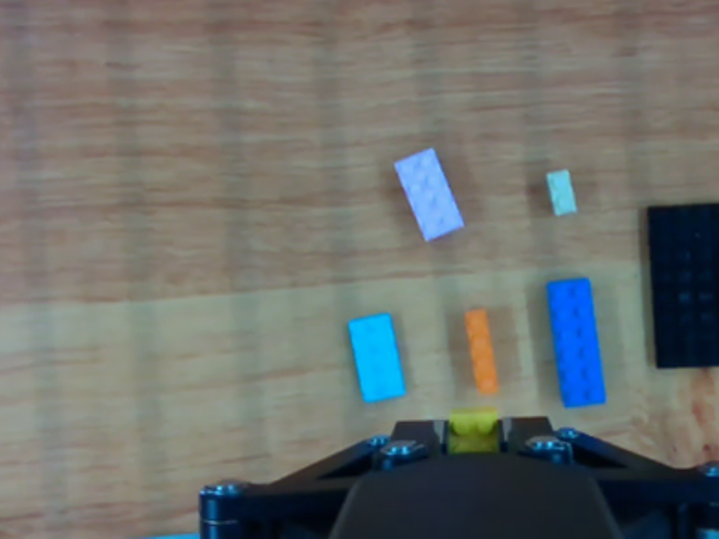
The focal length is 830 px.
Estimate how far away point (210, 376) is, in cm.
32.7
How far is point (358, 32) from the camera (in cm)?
32.8
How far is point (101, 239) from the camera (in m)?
0.328
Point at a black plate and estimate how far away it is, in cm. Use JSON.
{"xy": [690, 283], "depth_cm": 32.2}
